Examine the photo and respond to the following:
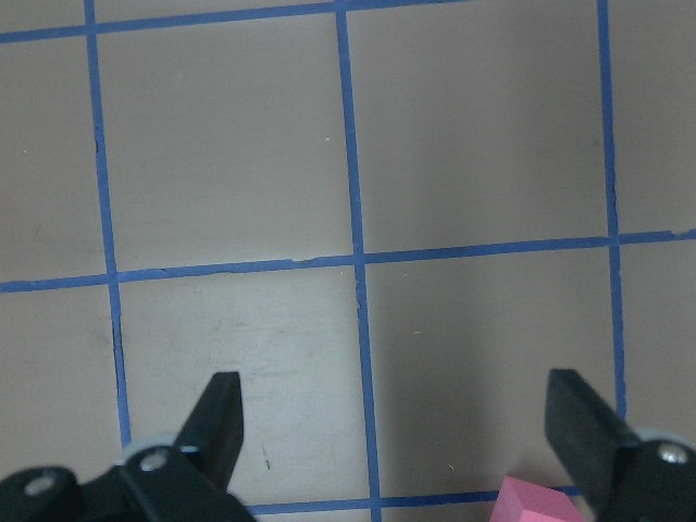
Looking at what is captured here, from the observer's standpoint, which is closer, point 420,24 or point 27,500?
point 27,500

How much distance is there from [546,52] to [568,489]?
413 mm

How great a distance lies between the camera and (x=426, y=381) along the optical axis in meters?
0.483

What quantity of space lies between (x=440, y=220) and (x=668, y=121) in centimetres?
22.9

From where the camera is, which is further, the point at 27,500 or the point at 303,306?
the point at 303,306

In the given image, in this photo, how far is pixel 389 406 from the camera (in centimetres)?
48.5

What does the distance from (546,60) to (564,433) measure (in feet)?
1.399

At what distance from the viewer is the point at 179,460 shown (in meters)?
0.101

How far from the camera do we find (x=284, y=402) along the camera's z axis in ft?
1.598

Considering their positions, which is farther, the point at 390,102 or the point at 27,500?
the point at 390,102

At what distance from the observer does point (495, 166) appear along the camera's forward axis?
0.474 metres

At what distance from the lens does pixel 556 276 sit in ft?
1.566

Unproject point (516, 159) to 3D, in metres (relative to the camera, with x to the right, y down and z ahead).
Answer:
(0.148, -0.093, 0.474)

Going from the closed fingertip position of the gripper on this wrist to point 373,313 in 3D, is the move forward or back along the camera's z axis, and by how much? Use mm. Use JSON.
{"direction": "forward", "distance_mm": 323}

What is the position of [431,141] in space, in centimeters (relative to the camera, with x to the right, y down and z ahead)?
(6.9, -10.9, 47.4)

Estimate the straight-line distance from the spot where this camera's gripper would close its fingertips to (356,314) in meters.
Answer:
0.324

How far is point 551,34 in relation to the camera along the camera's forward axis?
1.535 feet

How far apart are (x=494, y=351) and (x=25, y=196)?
0.469 m

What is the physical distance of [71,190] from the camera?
1.582 ft

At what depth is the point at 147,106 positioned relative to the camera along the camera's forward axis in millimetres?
477

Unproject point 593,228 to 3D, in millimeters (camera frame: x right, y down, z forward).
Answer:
(221, -28, 475)

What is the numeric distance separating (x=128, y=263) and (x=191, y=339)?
3.70 inches

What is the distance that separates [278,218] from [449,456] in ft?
0.916

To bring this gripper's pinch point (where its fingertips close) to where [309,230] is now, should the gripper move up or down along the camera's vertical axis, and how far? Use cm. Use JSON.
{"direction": "up", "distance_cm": 6.6}

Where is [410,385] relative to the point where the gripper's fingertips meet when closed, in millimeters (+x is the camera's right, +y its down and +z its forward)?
(40, 82, 325)
